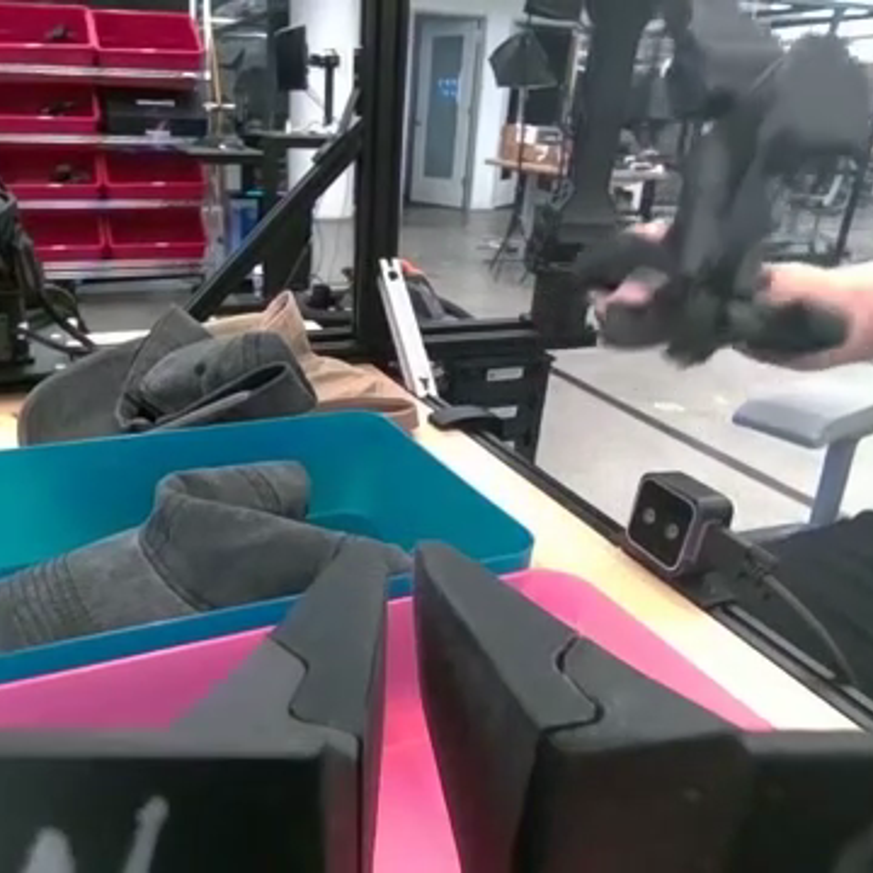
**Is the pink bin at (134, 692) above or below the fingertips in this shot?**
below

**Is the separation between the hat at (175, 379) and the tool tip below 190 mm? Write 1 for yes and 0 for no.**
0

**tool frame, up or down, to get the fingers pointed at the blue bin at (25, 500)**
down

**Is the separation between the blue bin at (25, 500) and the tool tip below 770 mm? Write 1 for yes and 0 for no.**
1

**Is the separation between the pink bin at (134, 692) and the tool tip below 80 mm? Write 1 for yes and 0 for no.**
0

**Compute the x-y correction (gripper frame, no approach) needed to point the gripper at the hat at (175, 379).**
118 mm to the left, 86 mm down

